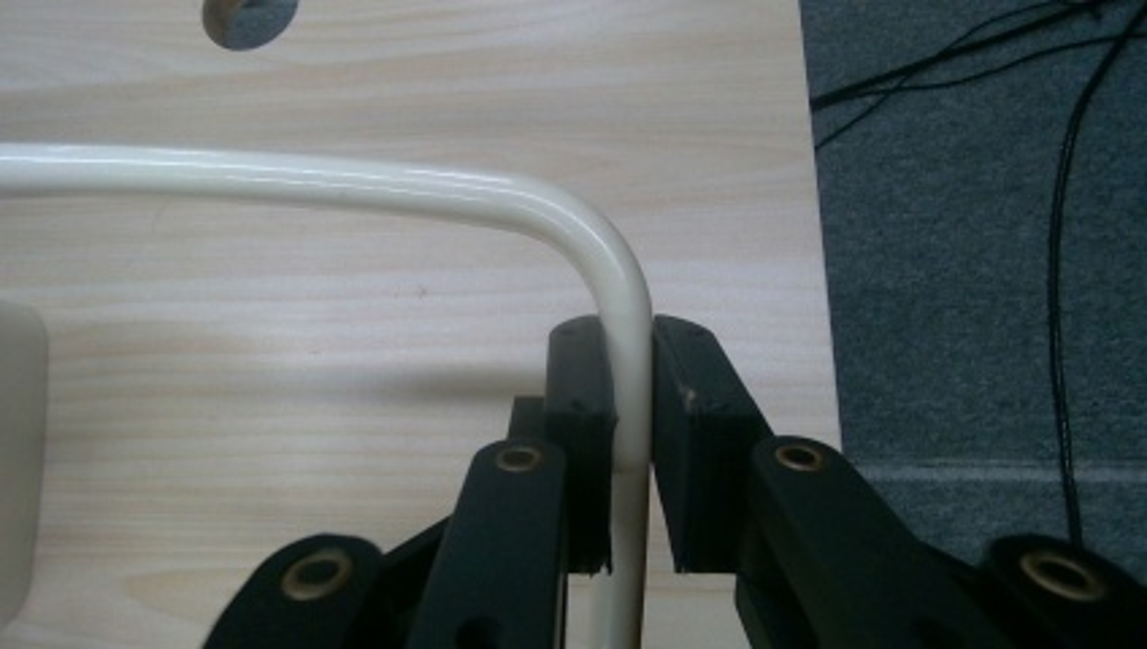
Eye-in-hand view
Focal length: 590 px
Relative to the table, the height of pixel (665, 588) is 0 inches.
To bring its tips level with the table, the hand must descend 4 inches.
